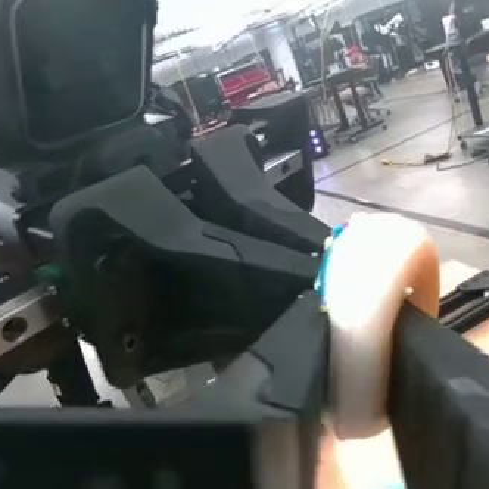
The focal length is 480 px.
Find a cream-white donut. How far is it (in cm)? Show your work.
Position in the image: (383, 264)
Edges: (382, 214), (382, 429)
Apparent size = 429 − 214 = 215 px
Physical size ≈ 4.3 cm
Depth = focal length × physical size ÷ apparent size = 480 × 4.3 ÷ 215 = 9.6 cm
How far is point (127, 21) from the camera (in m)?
0.151
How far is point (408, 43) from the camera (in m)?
5.161
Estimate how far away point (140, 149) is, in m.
0.160
